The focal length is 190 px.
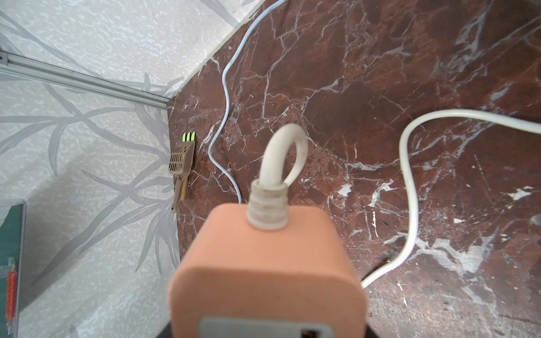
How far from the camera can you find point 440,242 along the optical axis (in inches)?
8.40

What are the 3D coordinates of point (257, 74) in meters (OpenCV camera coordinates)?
(-0.013, -0.185, 0.393)

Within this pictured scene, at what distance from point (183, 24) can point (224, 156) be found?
0.301 m

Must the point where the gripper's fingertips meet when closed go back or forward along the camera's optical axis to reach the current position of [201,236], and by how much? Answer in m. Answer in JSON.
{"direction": "back", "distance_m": 0.036}

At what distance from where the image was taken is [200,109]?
21.05 inches

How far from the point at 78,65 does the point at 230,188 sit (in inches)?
19.78

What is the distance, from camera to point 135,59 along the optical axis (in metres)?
0.513

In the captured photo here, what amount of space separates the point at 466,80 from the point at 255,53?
0.335m

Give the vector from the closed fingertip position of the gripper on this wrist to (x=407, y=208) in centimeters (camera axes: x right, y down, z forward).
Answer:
(17.5, -0.7, 13.7)

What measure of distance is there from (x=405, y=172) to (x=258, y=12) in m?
0.393

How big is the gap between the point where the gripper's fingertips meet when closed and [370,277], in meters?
0.230

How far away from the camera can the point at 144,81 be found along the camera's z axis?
594 mm

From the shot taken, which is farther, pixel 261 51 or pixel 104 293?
pixel 104 293

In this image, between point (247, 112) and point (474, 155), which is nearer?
point (474, 155)

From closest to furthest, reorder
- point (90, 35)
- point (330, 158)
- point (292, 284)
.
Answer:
point (292, 284) < point (330, 158) < point (90, 35)

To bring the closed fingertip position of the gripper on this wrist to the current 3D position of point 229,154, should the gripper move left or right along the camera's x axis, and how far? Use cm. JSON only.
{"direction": "left", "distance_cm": 8.3}

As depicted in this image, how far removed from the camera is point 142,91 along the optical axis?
63.3 centimetres

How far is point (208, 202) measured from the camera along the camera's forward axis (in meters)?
0.507

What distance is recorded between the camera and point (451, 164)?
0.208m

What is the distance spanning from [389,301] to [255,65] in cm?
43.2

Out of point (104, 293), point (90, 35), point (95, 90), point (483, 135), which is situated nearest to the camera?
point (483, 135)

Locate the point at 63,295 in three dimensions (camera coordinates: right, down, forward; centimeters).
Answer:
(-47.3, 27.5, 44.6)

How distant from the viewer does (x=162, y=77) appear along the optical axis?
0.594m

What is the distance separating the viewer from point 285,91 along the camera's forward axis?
35.0 cm

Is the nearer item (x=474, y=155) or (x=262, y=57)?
(x=474, y=155)

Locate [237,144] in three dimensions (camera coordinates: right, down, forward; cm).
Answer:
(-6.2, -5.5, 43.4)

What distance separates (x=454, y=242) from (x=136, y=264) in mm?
708
